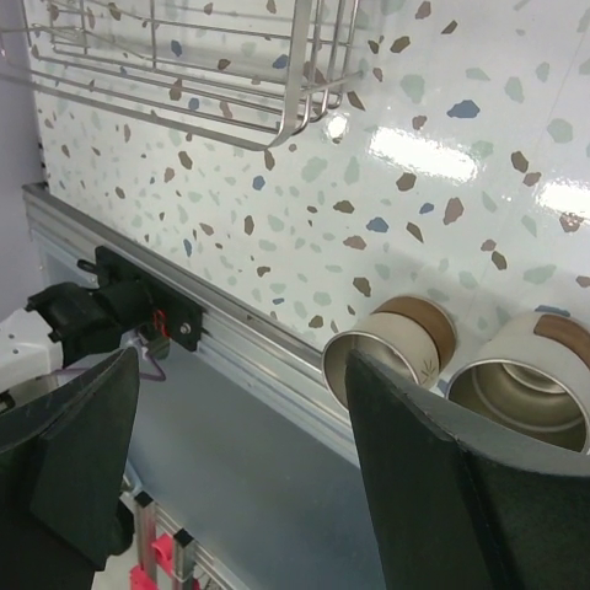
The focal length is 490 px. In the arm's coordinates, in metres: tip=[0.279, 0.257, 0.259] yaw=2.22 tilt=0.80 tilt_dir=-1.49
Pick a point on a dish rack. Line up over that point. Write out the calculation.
Dish rack: pixel (234, 73)
Going straight down, the gripper lands at: (492, 197)
Gap right in the image: about -0.223 m
Gap up in the image: about 0.070 m
Image right, in the arm's axes = (cos(yaw), sin(yaw)) = (cos(2.22), sin(2.22)) = (-0.605, 0.797)
Image up, in the arm's axes = (-sin(yaw), cos(yaw)) = (-0.797, -0.605)
Move = gap right * image right + gap up * image up = -0.223 * (-0.605, 0.797) + 0.070 * (-0.797, -0.605) = (0.079, -0.220) m
Goal = tip + move = (0.279, 0.257) + (0.079, -0.220) = (0.358, 0.037) m
Length of the move = sqrt(0.079^2 + (-0.220)^2) = 0.234 m
Lined up already (within 0.02 m)? 0.234 >= 0.02, so no
